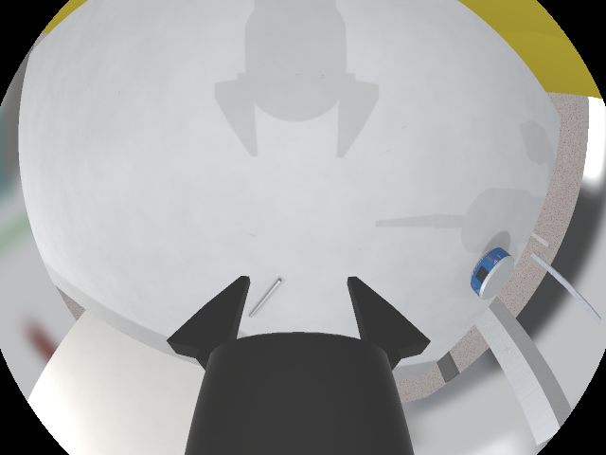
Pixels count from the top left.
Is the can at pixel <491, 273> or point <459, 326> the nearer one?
can at pixel <491, 273>

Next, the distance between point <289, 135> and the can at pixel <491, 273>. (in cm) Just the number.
31.8

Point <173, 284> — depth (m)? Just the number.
0.236

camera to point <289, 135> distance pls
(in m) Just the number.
0.162

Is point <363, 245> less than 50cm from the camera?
Yes

